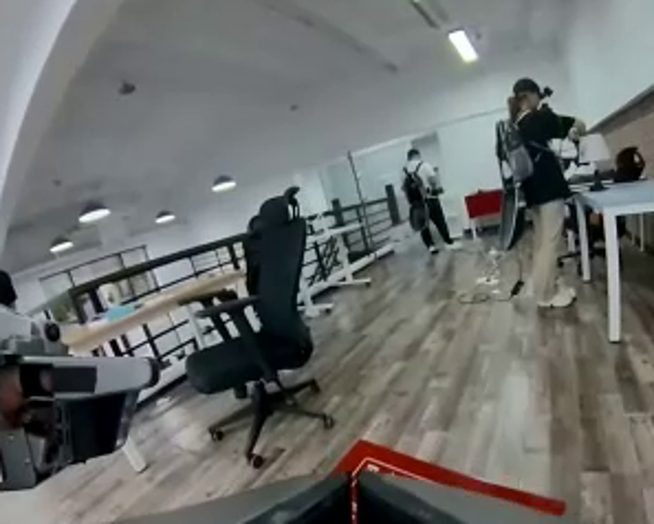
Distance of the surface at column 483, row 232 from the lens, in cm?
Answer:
~548 centimetres
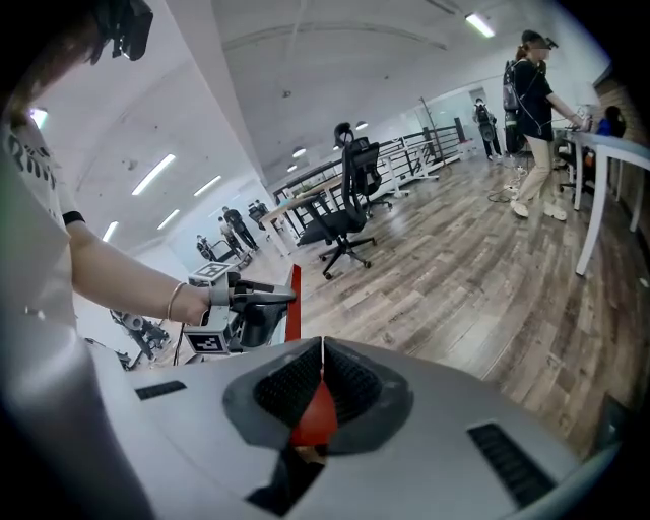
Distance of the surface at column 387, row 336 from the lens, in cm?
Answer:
~75 centimetres
